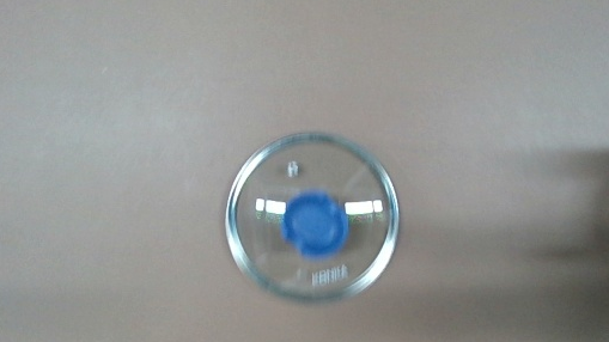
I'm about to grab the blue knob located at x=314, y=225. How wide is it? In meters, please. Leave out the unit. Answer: 0.063
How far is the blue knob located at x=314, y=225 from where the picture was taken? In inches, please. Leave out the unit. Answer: 17.0
